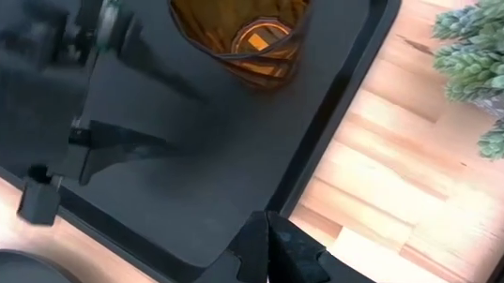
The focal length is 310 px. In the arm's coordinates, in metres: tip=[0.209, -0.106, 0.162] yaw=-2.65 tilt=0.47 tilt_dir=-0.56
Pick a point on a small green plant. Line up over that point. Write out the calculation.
Small green plant: pixel (490, 60)
Where the gripper would land: (297, 199)
Gap right in the picture ≈ 0.111 m
Gap up in the picture ≈ 0.082 m
Picture right, in the arm's axes = (cos(yaw), sin(yaw)) = (cos(-2.65), sin(-2.65)) = (-0.882, -0.472)
Picture up, in the arm's axes = (-sin(yaw), cos(yaw)) = (0.472, -0.882)
Move = gap right × picture right + gap up × picture up = 0.111 × (-0.882, -0.472) + 0.082 × (0.472, -0.882) = (-0.059, -0.125) m
New position = tip + move = (0.209, -0.106) + (-0.059, -0.125) = (0.150, -0.231) m
Distance to move = √((-0.059)² + (-0.125)²) = 0.138 m
Already lined up (within 0.02 m)? 0.138 ≥ 0.02, so no
